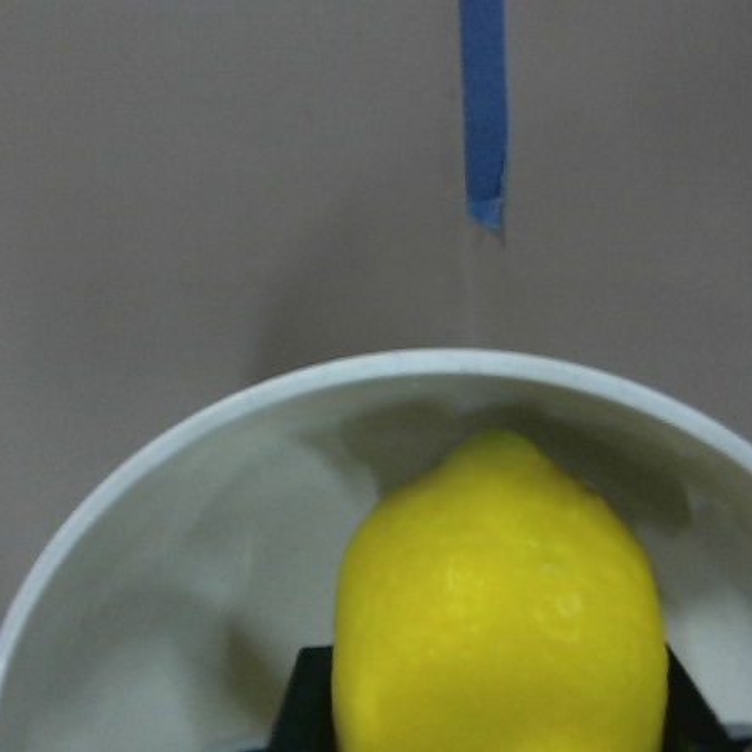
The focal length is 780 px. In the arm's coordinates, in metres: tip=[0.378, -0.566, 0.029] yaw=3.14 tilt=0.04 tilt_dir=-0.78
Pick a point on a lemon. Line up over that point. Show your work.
Lemon: pixel (496, 620)
Going straight down, the gripper lands at: (480, 683)
Error right in the image ~ 0.002 m
Error up in the image ~ 0.023 m
Image right, in the arm's axes = (cos(yaw), sin(yaw)) = (cos(3.14), sin(3.14)) = (-1.000, 0.002)
Image up, in the arm's axes = (-sin(yaw), cos(yaw)) = (-0.002, -1.000)
Move = error right * image right + error up * image up = 0.002 * (-1.000, 0.002) + 0.023 * (-0.002, -1.000) = (-0.002, -0.023) m
Target = tip + move = (0.378, -0.566) + (-0.002, -0.023) = (0.376, -0.589) m
Length of the move = sqrt((-0.002)**2 + (-0.023)**2) = 0.023 m
Lined up before moving (within 0.02 m)? 0.023 >= 0.02, so no
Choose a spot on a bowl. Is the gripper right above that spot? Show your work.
Bowl: pixel (136, 502)
Going straight down, the gripper lands at: (480, 683)
Error right in the image ~ -0.055 m
Error up in the image ~ 0.046 m
Image right, in the arm's axes = (cos(yaw), sin(yaw)) = (cos(3.14), sin(3.14)) = (-1.000, 0.002)
Image up, in the arm's axes = (-sin(yaw), cos(yaw)) = (-0.002, -1.000)
Move = error right * image right + error up * image up = -0.055 * (-1.000, 0.002) + 0.046 * (-0.002, -1.000) = (0.055, -0.046) m
Target = tip + move = (0.378, -0.566) + (0.055, -0.046) = (0.433, -0.612) m
Length of the move = sqrt(0.055**2 + (-0.046)**2) = 0.072 m
Lined up (within 0.02 m)? 0.072 >= 0.02, so no
